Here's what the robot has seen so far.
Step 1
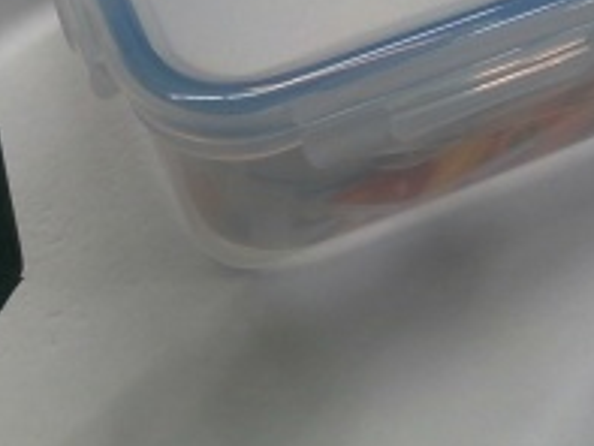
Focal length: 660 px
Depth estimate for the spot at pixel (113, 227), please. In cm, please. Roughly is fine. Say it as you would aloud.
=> Fifteen centimetres
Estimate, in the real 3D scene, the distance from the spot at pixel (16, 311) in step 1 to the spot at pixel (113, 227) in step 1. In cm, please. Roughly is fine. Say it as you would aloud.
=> Three centimetres
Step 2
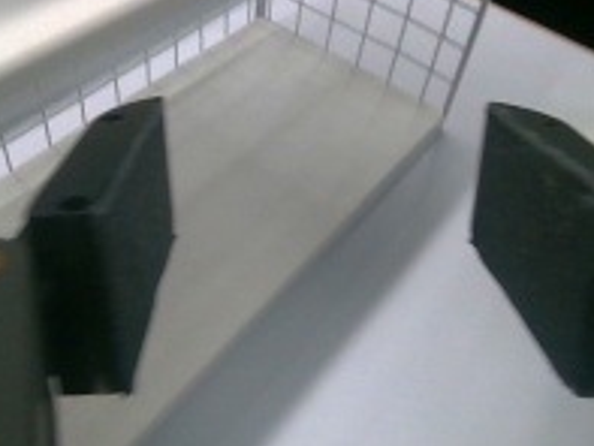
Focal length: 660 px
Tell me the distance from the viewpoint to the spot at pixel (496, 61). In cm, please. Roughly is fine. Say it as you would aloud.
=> Forty-nine centimetres
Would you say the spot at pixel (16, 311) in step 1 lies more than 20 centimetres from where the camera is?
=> No
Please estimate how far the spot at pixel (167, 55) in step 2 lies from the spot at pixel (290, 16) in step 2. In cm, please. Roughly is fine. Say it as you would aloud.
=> Ten centimetres
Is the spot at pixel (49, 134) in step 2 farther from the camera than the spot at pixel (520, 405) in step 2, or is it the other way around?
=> The spot at pixel (49, 134) in step 2
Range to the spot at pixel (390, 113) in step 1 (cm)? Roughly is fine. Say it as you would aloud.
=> Ten centimetres
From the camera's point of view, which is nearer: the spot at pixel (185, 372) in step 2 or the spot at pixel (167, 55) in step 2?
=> The spot at pixel (185, 372) in step 2
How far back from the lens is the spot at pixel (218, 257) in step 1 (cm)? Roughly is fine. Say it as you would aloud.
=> Fifteen centimetres
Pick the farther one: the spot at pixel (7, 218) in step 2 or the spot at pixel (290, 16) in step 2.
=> The spot at pixel (290, 16) in step 2
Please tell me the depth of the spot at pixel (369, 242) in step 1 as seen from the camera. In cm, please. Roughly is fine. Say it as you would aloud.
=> Fifteen centimetres
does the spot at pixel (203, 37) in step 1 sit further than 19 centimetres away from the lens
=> No
